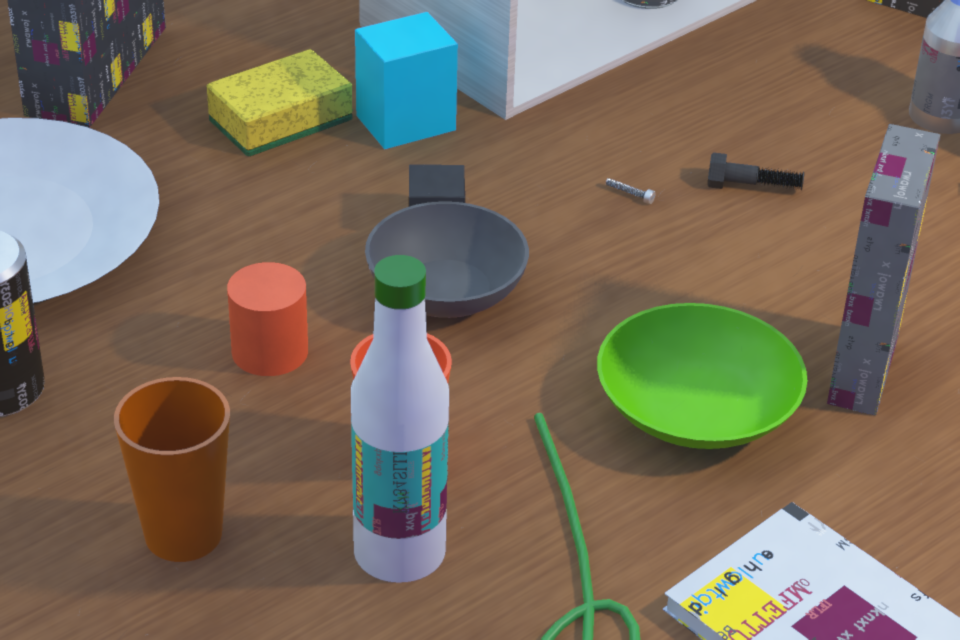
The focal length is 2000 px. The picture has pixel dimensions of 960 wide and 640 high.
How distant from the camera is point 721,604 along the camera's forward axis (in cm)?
125.4

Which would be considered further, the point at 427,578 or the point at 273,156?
the point at 273,156

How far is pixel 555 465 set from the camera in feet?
4.46

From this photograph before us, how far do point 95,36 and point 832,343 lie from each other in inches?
25.65

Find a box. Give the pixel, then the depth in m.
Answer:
(406, 79), 1.623 m

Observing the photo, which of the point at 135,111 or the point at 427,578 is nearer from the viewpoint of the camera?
the point at 427,578

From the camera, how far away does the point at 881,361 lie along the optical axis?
4.548 feet

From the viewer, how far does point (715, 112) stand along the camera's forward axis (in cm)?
171.3

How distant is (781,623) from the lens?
4.078 feet

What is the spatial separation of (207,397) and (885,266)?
1.503ft

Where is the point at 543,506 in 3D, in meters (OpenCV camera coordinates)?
(0.043, 0.125, 1.339)

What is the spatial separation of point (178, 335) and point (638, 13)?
58.7cm

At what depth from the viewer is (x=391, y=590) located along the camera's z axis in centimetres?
127.7

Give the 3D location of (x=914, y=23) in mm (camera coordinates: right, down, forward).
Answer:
(400, -273, 1836)

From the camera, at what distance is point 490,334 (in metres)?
1.48

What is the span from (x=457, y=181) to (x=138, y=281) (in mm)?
257

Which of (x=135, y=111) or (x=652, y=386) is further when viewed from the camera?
(x=135, y=111)

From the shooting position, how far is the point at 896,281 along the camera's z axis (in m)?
1.34
